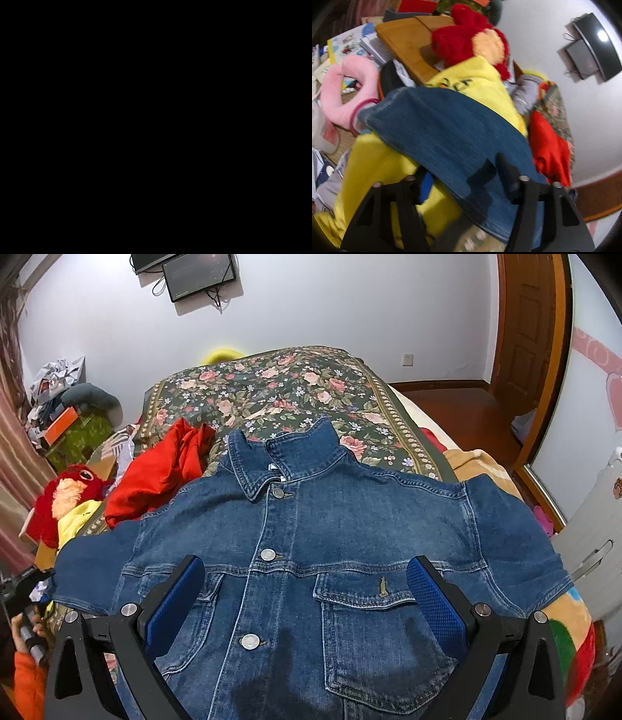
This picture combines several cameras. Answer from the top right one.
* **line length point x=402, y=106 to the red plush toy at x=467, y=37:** 215 mm
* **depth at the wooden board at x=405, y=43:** 216 mm
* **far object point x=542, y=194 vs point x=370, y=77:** point x=370, y=77
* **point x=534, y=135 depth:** 298 mm
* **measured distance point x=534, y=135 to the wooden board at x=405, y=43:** 426 mm
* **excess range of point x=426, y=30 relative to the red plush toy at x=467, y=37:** 45 mm
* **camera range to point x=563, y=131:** 494 mm
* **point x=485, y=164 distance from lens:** 104 mm
